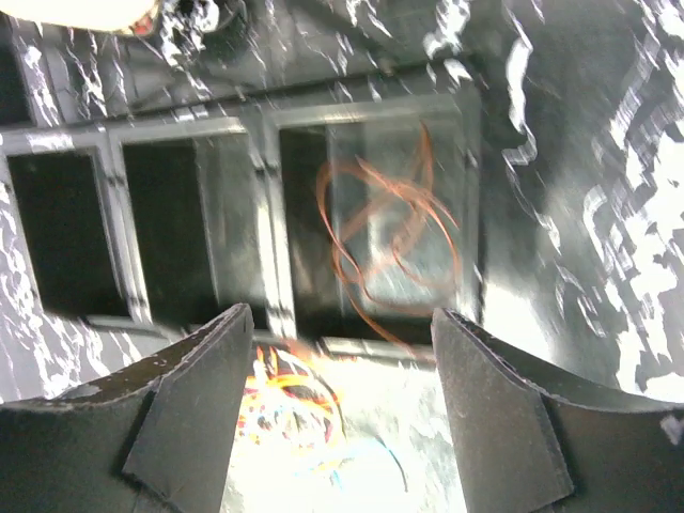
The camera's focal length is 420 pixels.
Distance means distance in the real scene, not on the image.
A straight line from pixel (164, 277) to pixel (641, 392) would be 35 cm long.
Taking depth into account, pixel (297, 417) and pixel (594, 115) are 33 cm apart.
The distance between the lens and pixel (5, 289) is 49 cm.
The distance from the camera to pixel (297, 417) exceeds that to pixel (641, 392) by 11 cm.
